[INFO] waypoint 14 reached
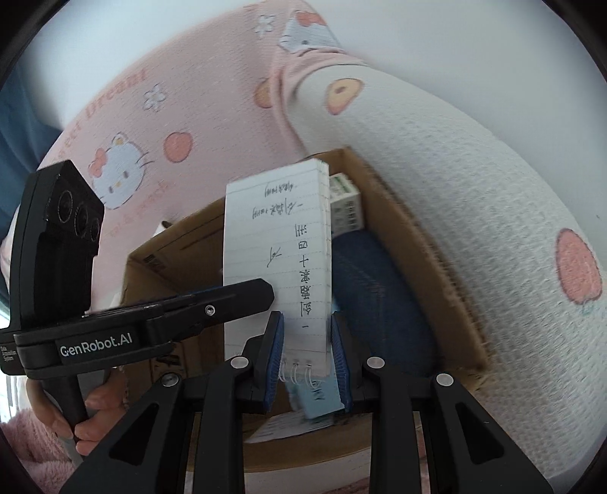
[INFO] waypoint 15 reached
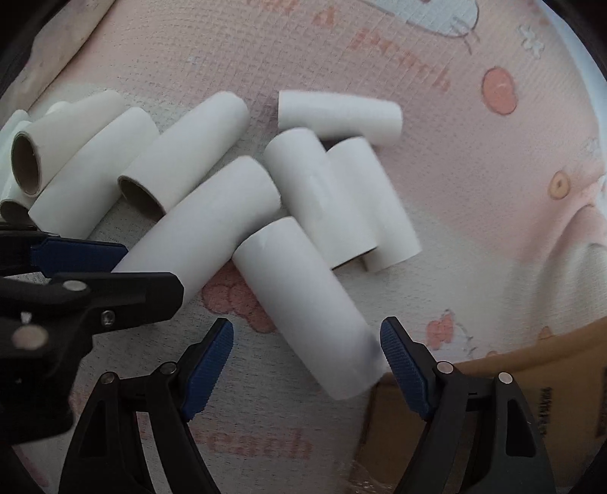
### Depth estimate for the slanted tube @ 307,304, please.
About 11.4 cm.

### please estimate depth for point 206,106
About 11.9 cm.

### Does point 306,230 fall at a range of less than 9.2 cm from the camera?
No.

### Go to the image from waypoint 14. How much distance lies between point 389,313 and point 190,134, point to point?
About 47.1 cm.

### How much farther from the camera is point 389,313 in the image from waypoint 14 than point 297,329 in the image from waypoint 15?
7.7 cm.

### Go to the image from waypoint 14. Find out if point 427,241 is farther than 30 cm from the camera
No.

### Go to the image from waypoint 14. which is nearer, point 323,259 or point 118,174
Point 323,259.

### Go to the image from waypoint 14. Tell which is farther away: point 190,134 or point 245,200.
Point 190,134.

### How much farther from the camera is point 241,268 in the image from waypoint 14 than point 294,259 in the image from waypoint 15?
2.9 cm.

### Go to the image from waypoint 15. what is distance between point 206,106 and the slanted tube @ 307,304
About 13.6 cm.

